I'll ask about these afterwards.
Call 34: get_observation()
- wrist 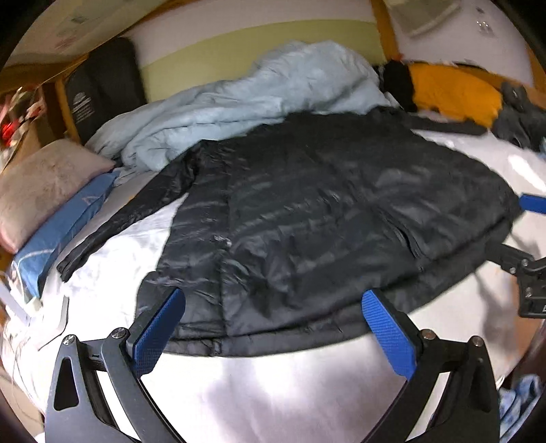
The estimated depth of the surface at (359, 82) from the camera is 62.3 centimetres.
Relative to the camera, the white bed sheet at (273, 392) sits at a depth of 10.7 centimetres.
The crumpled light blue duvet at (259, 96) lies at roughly 66.9 centimetres from the camera.
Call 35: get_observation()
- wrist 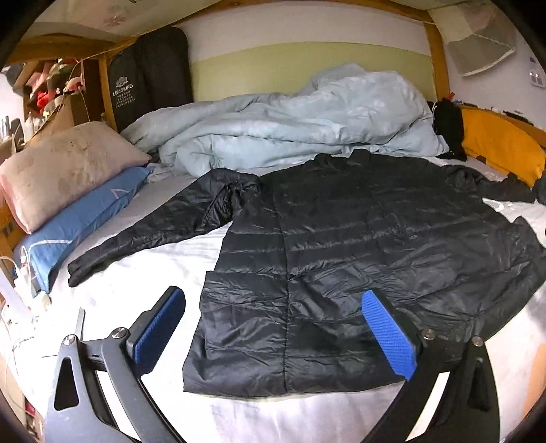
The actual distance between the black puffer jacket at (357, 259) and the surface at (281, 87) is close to 96.4 centimetres.
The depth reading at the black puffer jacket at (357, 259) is 23.1 centimetres.
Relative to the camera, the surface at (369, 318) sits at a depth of 9.5 centimetres.
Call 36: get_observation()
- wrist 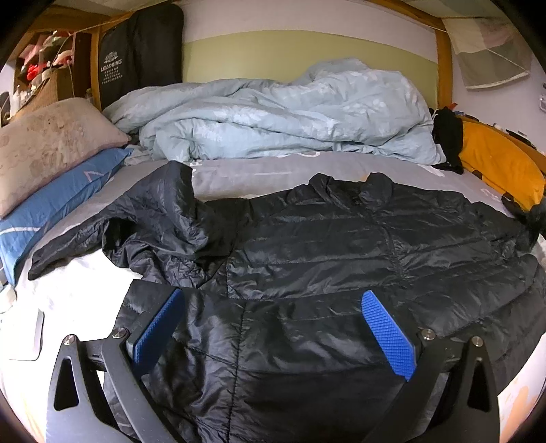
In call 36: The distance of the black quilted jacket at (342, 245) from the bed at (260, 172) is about 32.5 centimetres.
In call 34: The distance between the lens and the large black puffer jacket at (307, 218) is 22.5 centimetres.
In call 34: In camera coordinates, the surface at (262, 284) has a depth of 17.1 centimetres.
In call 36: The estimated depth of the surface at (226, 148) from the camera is 57.3 centimetres.
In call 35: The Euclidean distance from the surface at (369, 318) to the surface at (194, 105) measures 90.1 centimetres.
